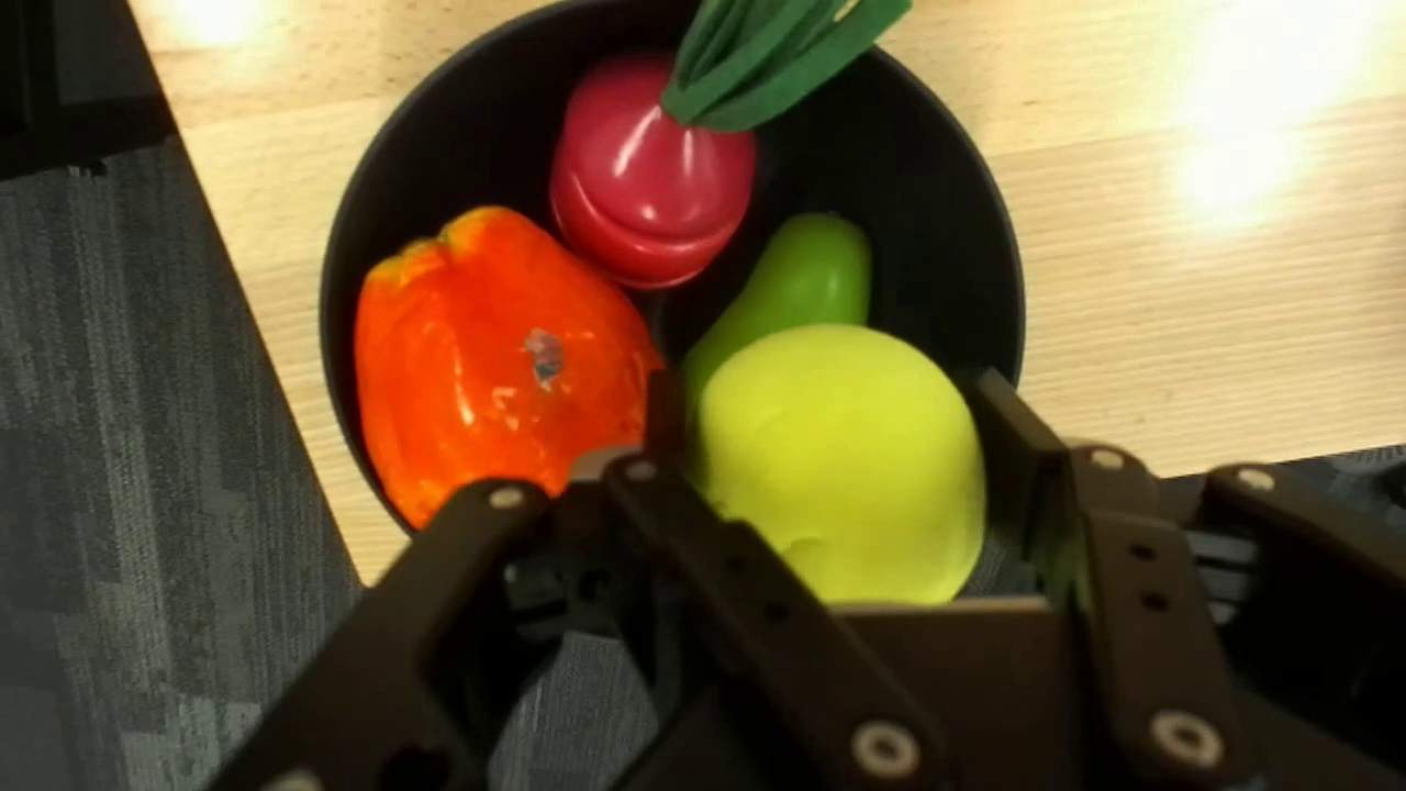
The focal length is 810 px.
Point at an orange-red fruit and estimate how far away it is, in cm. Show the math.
Position in the image: (494, 363)
Endpoints: (364, 438), (619, 290)
Span in pixels = sqrt((619 - 364)^2 + (438 - 290)^2) = 295 px
Real span: about 7.0 cm
Distance = focal length * real span / span in pixels = 810 * 7.0 / 295 = 19.2 cm
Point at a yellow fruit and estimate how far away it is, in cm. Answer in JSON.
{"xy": [840, 474], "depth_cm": 13.6}
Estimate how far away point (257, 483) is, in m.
1.14
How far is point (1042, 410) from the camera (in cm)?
27.2
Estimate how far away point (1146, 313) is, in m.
0.26
